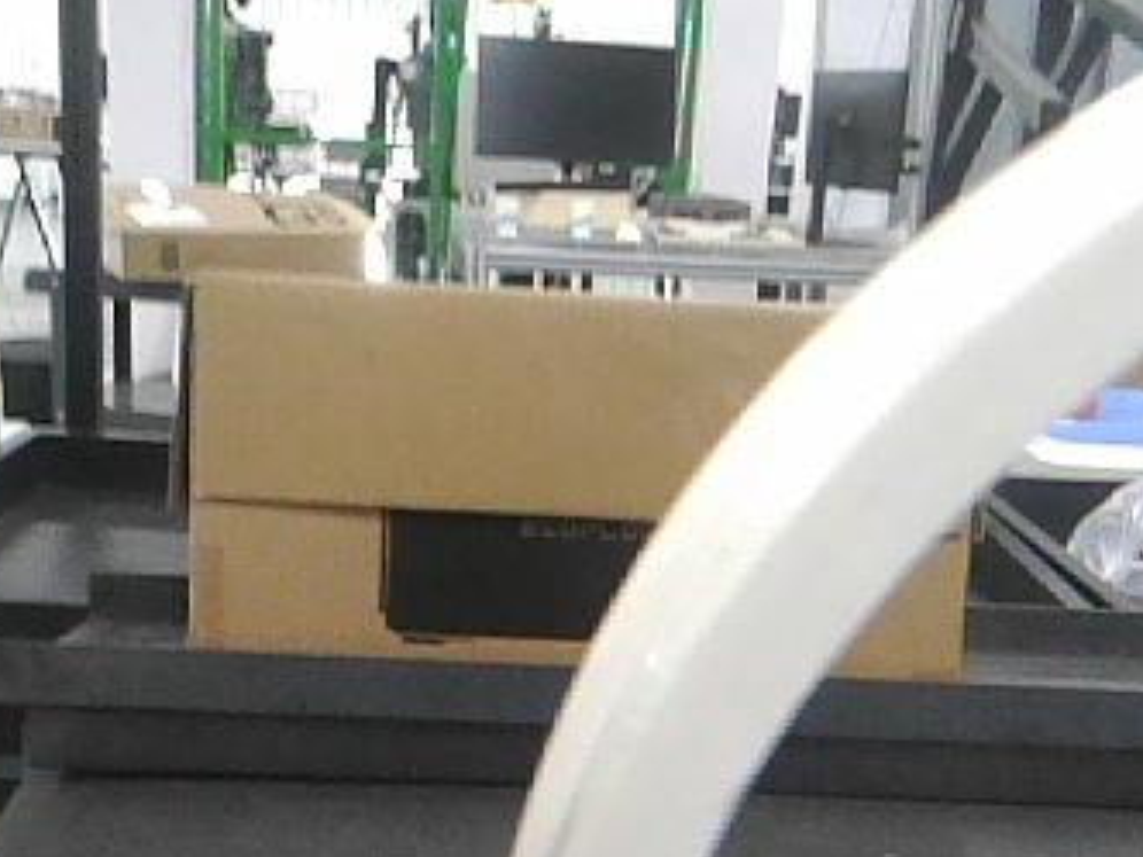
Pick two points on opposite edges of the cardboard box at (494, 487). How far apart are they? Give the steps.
Actual span: about 21.6 cm
Edges: (485, 657), (505, 293)
Span in pixels = sqrt((505 - 485)^2 + (657 - 293)^2) = 365 px
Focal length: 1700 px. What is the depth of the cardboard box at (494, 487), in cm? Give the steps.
Depth = focal length * actual span / span in pixels = 1700 * 21.6 / 365 = 100.6 cm
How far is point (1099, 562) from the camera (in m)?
1.801
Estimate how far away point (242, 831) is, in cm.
94.8
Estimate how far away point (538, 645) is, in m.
1.020
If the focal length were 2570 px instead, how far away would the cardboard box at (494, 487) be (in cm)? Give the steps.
Depth = focal length * actual span / span in pixels = 2570 * 21.6 / 365 = 152.1 cm
